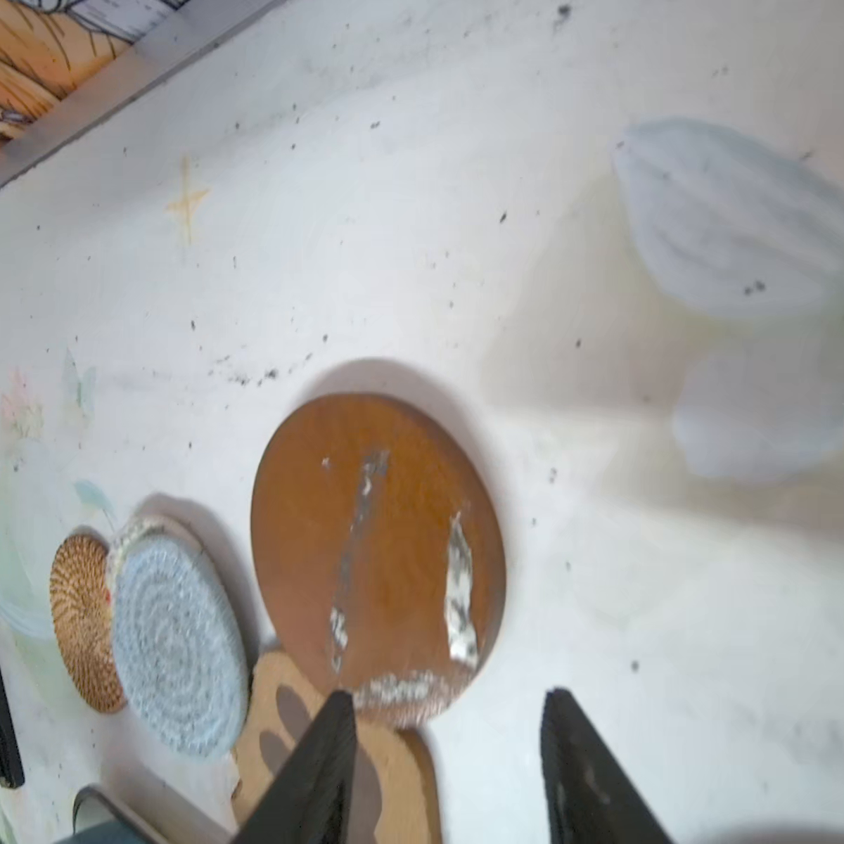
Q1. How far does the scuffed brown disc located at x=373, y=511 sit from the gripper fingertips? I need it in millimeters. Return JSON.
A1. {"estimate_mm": 74}

